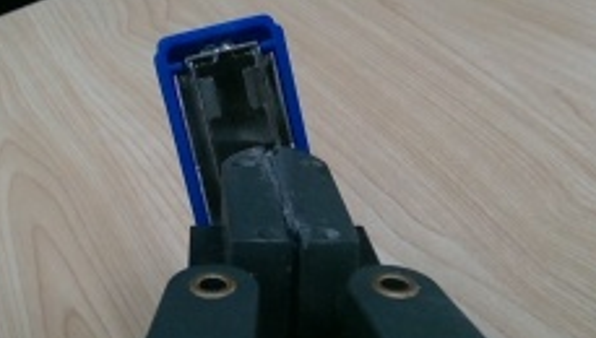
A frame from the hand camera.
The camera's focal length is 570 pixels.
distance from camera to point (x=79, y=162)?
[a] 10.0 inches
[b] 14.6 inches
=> a
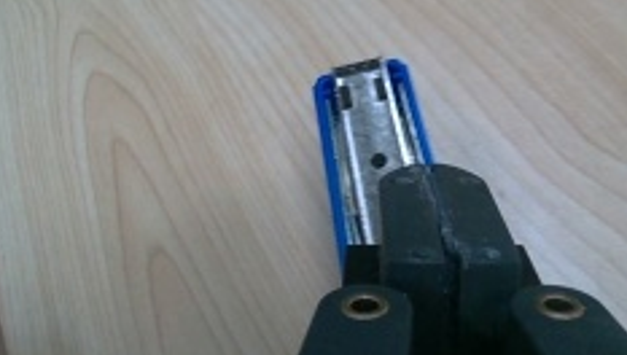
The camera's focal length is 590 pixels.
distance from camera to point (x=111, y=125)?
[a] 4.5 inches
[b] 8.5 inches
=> b
